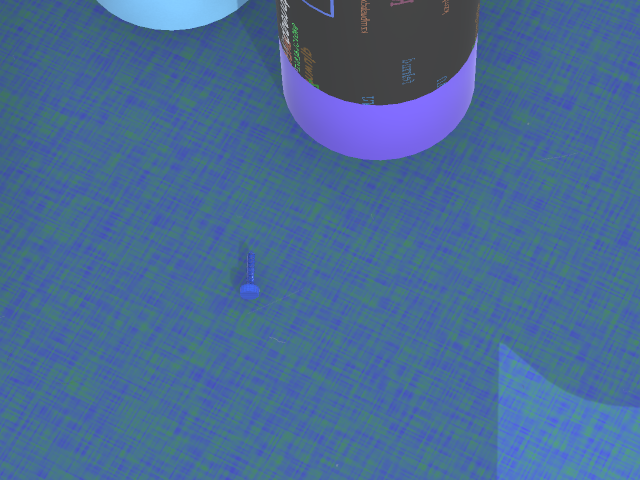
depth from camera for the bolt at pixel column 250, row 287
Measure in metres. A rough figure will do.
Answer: 0.80 m.
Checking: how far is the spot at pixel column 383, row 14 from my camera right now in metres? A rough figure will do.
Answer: 0.74 m.
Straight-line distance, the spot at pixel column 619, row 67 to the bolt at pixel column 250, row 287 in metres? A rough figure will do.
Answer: 0.17 m.
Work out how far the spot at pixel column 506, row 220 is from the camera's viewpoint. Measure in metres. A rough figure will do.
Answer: 0.82 m.
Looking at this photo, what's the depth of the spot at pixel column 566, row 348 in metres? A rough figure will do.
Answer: 0.79 m.
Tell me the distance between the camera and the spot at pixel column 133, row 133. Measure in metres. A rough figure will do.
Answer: 0.84 m.
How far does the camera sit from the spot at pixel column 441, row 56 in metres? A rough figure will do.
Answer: 0.78 m.
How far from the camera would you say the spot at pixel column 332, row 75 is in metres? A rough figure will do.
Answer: 0.78 m.
